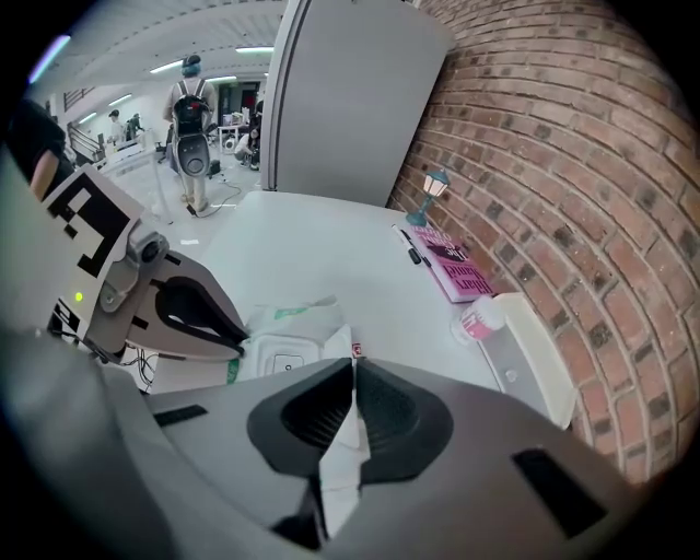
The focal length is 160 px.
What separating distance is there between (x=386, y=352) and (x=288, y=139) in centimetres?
67.1

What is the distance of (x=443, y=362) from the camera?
207 mm

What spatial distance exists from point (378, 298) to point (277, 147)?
0.605 metres

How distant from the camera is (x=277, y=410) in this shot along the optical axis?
4.4cm

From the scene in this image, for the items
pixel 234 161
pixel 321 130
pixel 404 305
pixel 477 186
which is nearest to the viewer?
pixel 404 305

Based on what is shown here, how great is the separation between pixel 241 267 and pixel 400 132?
0.685 meters

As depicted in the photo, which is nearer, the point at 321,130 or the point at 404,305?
the point at 404,305

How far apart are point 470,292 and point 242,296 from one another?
0.397m

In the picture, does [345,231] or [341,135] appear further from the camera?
[341,135]

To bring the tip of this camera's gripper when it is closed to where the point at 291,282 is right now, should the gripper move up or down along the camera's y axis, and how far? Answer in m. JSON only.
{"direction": "up", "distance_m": 0.046}

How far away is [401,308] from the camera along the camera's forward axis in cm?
25.6

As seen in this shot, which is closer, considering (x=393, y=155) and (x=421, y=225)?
(x=421, y=225)

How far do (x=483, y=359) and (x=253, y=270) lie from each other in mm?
405

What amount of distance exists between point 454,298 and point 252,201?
0.521m

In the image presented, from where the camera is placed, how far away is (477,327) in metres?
0.202

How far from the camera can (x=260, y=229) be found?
30.3 centimetres

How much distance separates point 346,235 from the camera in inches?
14.02

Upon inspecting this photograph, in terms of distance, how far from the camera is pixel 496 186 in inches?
12.20

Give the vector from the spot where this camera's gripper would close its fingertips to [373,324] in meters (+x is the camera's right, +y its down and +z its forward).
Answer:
(0.034, 0.012, 0.118)

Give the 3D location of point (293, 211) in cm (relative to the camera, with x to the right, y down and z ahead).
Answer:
(-14.8, -16.2, 37.4)

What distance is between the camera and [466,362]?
21.3 cm

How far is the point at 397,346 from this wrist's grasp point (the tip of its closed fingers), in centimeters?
12.8

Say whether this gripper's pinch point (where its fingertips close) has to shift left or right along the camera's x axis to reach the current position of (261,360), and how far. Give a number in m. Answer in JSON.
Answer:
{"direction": "left", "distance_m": 0.073}

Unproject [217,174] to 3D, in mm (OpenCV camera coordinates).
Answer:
(-2324, -1755, 2044)

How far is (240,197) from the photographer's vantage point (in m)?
1.724

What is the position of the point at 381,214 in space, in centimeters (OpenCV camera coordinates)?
(8.1, -19.2, 48.2)

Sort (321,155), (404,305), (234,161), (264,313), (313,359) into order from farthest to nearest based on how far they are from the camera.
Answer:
(234,161), (321,155), (404,305), (264,313), (313,359)
